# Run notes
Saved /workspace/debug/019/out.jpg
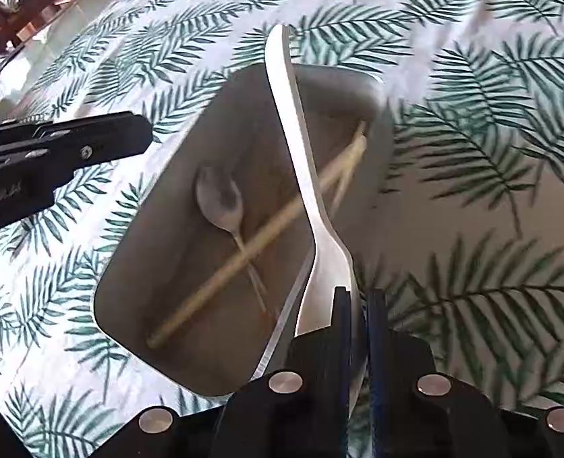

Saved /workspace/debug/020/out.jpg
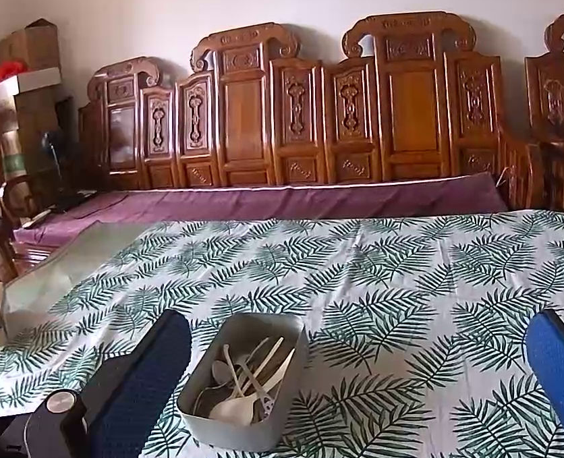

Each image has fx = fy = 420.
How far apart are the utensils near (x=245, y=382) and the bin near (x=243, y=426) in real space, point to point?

11.5 cm

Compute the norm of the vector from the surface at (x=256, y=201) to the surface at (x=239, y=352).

100.1 cm

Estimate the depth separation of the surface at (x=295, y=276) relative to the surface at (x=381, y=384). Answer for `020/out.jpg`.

29.5 cm

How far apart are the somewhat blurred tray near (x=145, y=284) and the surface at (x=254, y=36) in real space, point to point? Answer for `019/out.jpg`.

28.1 cm

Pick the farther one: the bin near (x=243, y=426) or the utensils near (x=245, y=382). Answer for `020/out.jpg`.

the utensils

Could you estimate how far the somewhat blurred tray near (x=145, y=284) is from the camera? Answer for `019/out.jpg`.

26.5 cm

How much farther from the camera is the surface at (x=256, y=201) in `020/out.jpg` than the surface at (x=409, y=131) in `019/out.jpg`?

128.5 cm

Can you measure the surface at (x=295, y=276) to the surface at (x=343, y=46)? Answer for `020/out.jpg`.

111.9 cm

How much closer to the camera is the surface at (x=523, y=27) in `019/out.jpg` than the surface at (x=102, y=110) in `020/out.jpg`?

173.8 cm

